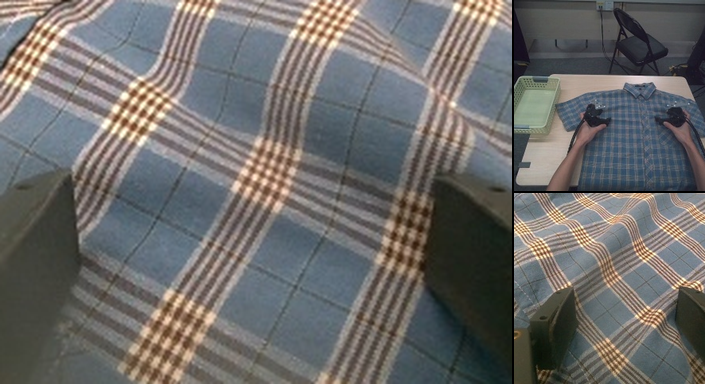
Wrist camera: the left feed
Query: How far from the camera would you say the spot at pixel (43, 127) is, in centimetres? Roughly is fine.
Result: 11 centimetres
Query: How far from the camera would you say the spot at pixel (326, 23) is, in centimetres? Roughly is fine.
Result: 12 centimetres
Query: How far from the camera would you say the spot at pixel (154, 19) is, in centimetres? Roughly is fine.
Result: 14 centimetres
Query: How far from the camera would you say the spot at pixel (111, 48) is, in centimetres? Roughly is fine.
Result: 13 centimetres
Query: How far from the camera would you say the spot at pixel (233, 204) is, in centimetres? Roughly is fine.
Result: 11 centimetres
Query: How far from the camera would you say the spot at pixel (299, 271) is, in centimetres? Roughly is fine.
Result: 10 centimetres
